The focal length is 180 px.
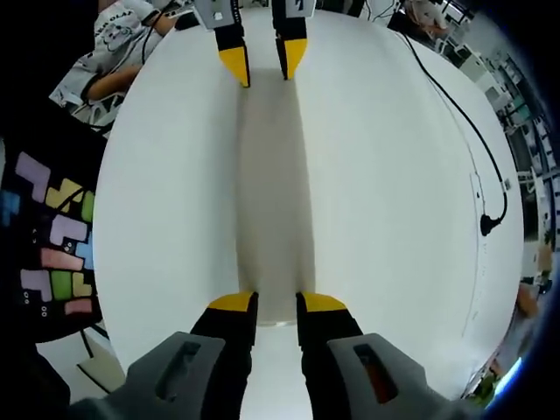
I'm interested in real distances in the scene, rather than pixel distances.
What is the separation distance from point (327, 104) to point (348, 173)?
8.5 cm

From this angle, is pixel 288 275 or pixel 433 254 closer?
pixel 288 275

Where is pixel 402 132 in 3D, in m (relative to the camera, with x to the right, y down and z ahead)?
(0.156, -0.096, 0.176)

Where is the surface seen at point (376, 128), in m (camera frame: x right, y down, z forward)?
(0.113, -0.094, 0.175)

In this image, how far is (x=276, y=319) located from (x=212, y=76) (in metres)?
0.276

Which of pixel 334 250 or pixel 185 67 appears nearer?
pixel 334 250

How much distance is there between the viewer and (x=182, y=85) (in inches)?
7.15

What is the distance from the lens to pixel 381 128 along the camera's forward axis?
0.175 meters

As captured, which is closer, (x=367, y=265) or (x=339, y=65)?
(x=367, y=265)

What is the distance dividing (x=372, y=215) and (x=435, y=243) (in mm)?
102

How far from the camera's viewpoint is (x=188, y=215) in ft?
0.509

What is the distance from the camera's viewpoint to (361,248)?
154 mm

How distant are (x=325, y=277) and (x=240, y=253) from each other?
77mm

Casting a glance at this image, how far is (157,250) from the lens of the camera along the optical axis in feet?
0.489

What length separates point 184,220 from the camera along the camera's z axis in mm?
154

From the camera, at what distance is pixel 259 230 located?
13.0 cm

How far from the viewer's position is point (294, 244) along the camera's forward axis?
0.129 metres
